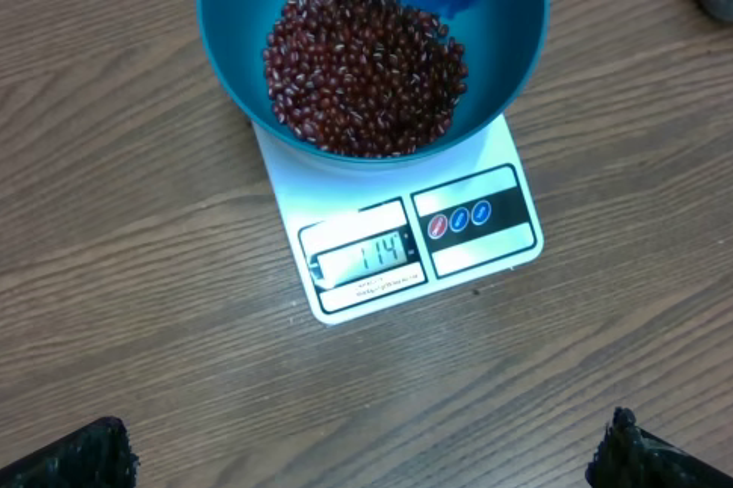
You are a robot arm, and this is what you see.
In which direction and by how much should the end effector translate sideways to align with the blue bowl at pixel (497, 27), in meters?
It's 0.070m right.

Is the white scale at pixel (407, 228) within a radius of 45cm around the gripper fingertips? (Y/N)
Y

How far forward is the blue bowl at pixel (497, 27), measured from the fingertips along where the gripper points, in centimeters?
23.4cm or so.

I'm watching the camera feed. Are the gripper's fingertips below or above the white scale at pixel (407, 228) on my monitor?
The gripper's fingertips appear below the white scale at pixel (407, 228) in the 2D image.

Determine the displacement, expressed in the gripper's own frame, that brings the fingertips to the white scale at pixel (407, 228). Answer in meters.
It's 0.021m right, 0.036m down and 0.214m forward in the gripper's frame.

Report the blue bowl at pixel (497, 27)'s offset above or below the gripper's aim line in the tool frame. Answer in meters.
In the tool frame, the vertical correction needed to align with the blue bowl at pixel (497, 27) is 0.075m up.

